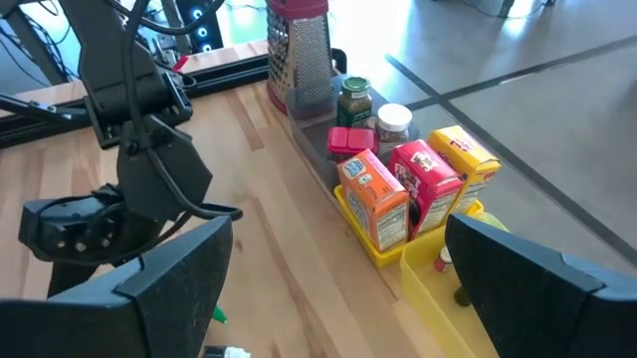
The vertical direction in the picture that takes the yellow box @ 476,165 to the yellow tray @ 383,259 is down.
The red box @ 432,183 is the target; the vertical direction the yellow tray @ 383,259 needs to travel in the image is up.
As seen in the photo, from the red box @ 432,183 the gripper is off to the left.
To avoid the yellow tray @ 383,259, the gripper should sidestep left.
